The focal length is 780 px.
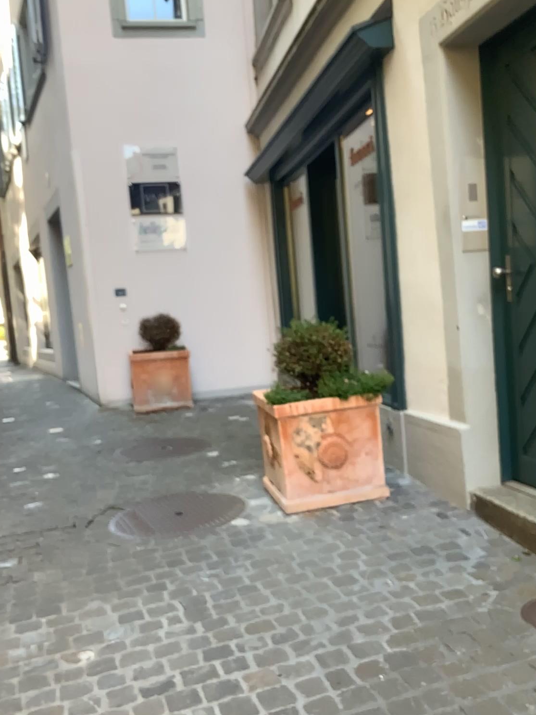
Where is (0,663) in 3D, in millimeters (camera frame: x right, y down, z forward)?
(-900, 1031, 2610)

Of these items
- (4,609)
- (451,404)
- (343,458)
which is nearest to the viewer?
(4,609)

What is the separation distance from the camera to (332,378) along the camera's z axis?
3.92 meters

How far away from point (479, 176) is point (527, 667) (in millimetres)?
2191

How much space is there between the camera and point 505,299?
370 centimetres

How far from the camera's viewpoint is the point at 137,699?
7.55 ft

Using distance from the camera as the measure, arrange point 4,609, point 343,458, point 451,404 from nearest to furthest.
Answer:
point 4,609 → point 451,404 → point 343,458

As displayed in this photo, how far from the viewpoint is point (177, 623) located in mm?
2773

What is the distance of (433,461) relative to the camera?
4.00 meters

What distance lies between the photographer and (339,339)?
3986 mm

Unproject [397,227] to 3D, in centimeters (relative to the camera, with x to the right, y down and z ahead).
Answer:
(70, -70, 421)

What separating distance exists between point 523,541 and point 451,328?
103 centimetres

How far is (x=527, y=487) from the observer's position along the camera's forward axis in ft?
11.6

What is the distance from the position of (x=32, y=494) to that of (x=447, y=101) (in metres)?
3.11

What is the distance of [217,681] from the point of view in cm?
235

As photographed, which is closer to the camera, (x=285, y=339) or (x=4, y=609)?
(x=4, y=609)

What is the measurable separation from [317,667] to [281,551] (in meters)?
1.01

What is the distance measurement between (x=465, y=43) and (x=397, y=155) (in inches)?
27.6

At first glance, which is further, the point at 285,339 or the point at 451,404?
the point at 285,339

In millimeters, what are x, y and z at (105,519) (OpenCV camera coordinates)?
(-848, 845, 4055)

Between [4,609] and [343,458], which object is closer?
[4,609]

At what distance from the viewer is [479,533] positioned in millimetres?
3346

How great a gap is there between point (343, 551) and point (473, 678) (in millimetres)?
1112
